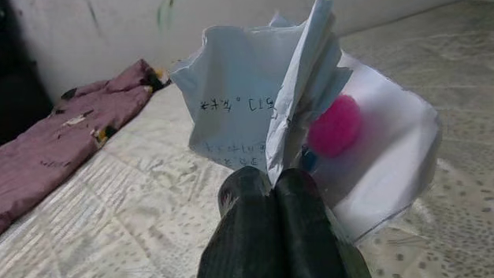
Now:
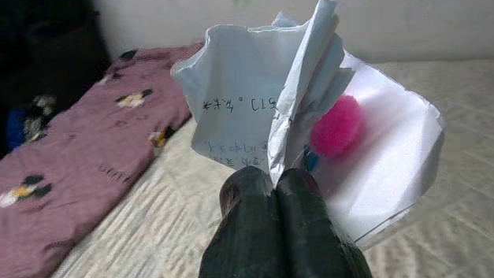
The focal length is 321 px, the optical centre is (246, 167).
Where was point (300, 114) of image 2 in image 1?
moved
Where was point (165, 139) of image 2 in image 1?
[107, 137]
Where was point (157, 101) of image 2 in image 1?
[98, 115]
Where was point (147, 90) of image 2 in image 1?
[88, 111]
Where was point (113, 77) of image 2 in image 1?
[56, 113]
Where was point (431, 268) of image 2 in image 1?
hidden
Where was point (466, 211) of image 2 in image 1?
hidden
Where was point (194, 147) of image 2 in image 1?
moved
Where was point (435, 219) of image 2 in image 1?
hidden
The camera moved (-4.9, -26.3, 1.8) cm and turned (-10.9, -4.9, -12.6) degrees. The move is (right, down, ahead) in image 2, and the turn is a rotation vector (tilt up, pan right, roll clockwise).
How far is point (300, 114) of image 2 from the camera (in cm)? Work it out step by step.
Match in image 1: it moved, so can't triangulate
Depth ~ 11.2 cm
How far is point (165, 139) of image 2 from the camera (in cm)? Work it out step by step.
Match in image 1: (107, 137)
Lens distortion: small
With the camera's turn undone = (107, 137) rotated by (10.9, 4.9, 12.6) degrees = (150, 48)
Disparity in y = 48 - 139 = -91 px
Pixels from centre = 48 - 167 = -119 px
Depth = (focal length * move down - pixels from centre * move ahead) / disparity = (321 * (-26.3) - (-119) * 1.8) / (-91) = (-8442.3 - (-214.2)) / (-91) = -8228.1 / (-91) = 90.4 cm
